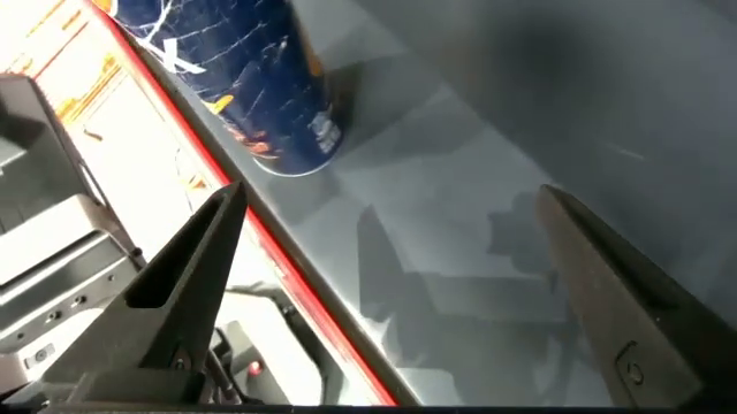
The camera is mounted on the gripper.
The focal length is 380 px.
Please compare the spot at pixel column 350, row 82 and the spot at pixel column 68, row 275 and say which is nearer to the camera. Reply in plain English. The spot at pixel column 350, row 82 sits closer.
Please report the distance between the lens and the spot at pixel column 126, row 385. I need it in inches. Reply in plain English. It's roughly 2.4 in from the lens.
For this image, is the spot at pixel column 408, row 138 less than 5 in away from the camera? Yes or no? No.
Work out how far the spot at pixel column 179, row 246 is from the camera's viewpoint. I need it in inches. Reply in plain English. I'd estimate 3.6 in.
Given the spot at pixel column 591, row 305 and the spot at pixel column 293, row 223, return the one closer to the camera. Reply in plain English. The spot at pixel column 591, row 305 sits closer.
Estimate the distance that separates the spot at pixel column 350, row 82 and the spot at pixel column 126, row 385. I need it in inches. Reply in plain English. The distance is about 9.5 in.
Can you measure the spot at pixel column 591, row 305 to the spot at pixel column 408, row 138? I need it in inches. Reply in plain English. It comes to 6.9 in.
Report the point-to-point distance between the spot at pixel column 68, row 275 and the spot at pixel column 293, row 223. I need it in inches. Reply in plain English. Somewhere around 11.7 in.
